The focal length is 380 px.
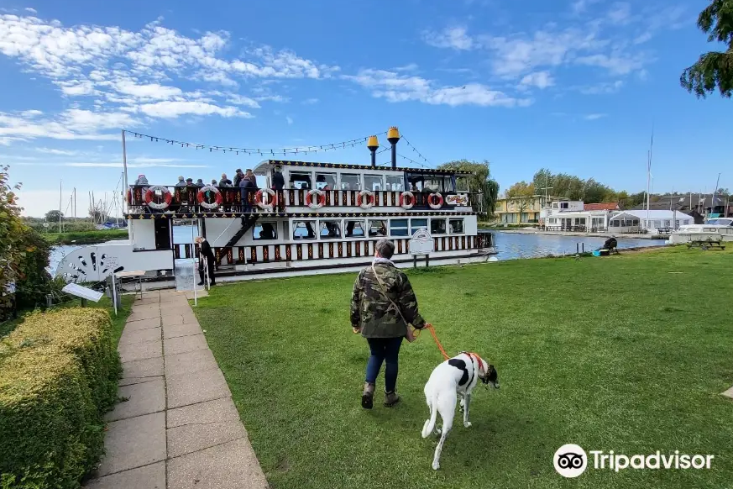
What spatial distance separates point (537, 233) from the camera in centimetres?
6058

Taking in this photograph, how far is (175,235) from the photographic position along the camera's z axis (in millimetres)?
14271

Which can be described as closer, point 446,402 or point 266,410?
point 446,402

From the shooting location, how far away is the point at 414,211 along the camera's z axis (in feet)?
56.0

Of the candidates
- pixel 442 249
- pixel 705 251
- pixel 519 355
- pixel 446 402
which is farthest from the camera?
pixel 705 251

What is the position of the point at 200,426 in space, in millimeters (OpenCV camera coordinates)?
(-1623, 1772, 3671)

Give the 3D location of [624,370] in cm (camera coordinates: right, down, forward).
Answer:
(319, 155, 470)

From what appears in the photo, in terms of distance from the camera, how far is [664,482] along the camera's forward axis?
2725 mm

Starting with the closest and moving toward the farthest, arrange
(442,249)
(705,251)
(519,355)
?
(519,355)
(442,249)
(705,251)

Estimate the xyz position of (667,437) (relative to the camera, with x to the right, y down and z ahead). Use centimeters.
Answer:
(257, 164, 323)

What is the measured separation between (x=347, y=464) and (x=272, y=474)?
587 millimetres

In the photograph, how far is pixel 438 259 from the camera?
58.9 ft

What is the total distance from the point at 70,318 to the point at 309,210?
35.0 ft

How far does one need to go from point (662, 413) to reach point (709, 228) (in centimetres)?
3785

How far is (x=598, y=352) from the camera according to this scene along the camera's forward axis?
532 centimetres

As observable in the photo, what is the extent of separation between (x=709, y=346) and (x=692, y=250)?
900 inches

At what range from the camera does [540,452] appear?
123 inches

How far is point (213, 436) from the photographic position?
348 centimetres

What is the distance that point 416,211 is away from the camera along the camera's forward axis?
1716 cm

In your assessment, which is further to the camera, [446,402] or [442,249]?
[442,249]

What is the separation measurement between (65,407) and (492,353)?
4.81 metres

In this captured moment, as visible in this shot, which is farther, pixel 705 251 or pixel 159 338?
pixel 705 251

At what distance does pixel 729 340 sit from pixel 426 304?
5.07 m
